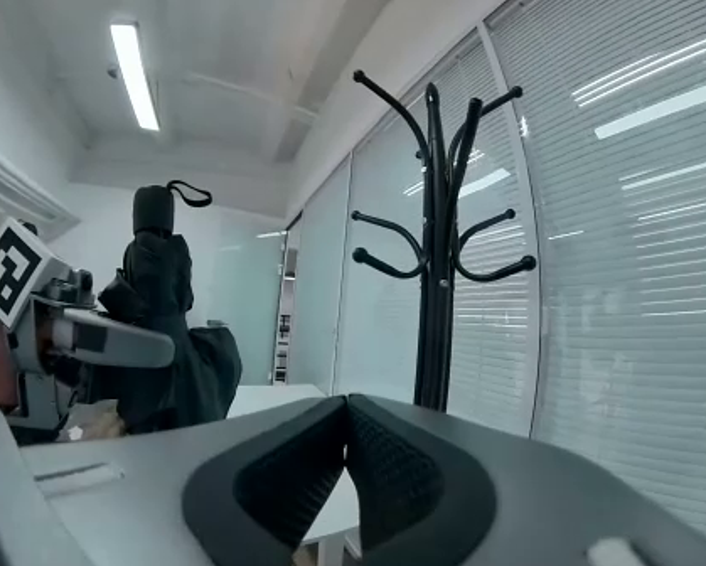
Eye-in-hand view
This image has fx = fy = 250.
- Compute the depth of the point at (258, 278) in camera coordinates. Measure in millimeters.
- It's roughly 3581 mm from the lens.
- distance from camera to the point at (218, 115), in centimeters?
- That's 285.4 cm.
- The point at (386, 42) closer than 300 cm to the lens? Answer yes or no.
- yes
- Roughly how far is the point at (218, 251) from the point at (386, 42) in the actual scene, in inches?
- It comes to 128.1 in.
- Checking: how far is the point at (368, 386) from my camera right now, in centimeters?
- About 150.8 cm.
